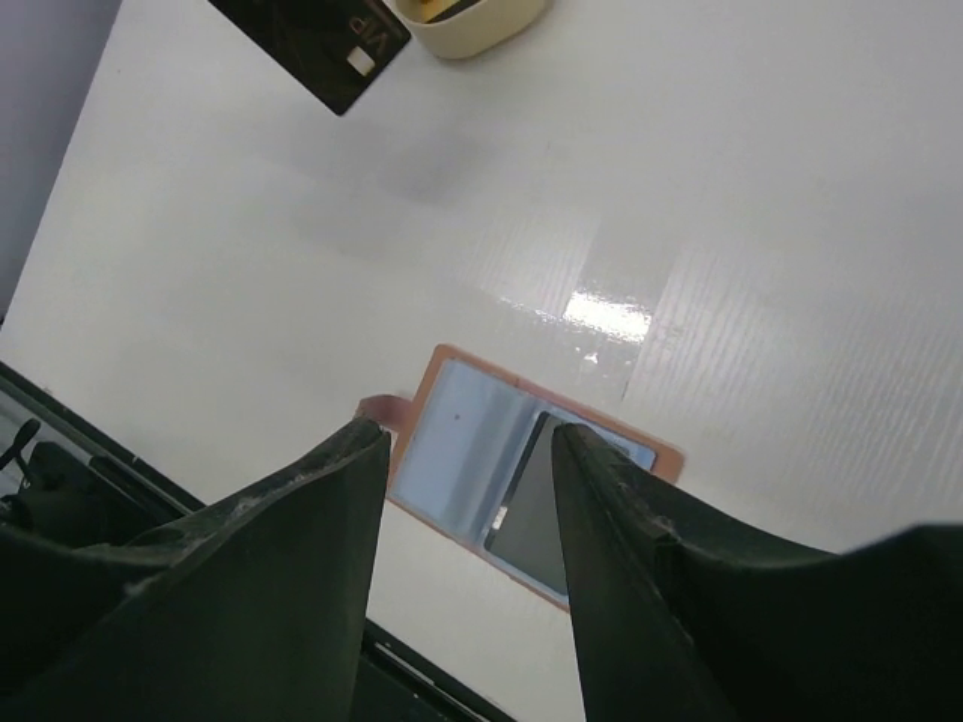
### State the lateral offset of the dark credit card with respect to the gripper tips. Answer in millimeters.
Left by 65 millimeters.

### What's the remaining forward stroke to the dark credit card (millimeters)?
About 207 millimeters.

